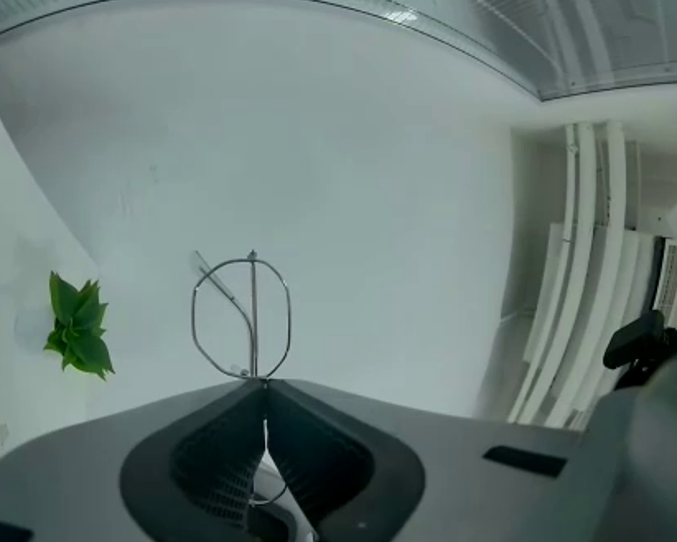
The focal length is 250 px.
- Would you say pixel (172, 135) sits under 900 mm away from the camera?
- yes
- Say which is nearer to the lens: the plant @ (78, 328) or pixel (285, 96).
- The plant @ (78, 328) sits closer.
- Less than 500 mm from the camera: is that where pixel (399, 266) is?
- no
